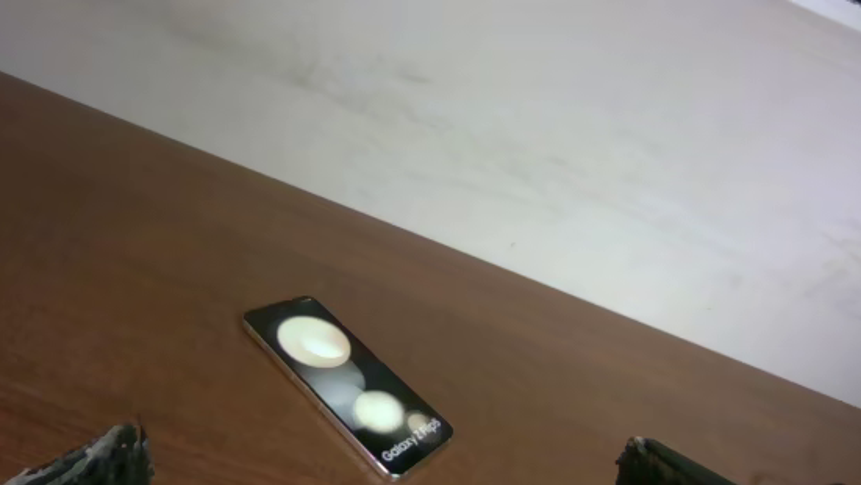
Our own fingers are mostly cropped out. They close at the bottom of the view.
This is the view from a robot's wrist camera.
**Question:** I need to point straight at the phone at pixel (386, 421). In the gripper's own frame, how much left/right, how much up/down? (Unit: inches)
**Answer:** left: 0.2, down: 6.4

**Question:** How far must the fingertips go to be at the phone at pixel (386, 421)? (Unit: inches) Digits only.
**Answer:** 10.1

